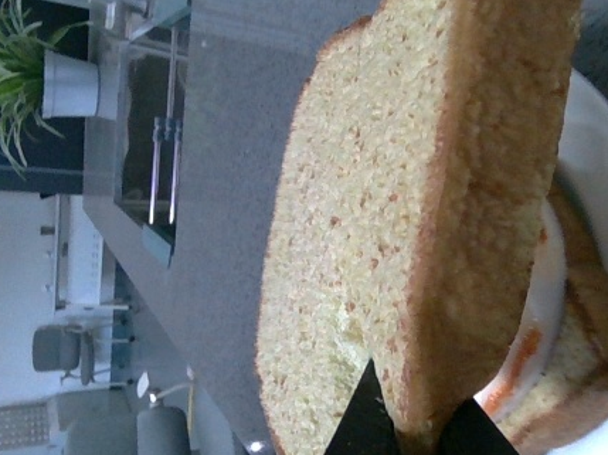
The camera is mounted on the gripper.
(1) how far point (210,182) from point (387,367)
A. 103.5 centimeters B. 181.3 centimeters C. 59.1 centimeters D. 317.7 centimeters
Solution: C.
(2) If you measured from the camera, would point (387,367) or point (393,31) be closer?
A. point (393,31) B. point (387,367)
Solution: B.
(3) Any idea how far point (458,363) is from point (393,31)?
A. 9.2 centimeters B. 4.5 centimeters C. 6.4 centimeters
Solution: C.
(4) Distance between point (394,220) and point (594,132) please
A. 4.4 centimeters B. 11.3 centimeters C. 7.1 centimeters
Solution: B.
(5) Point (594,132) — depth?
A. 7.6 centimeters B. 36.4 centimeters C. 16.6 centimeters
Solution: C.
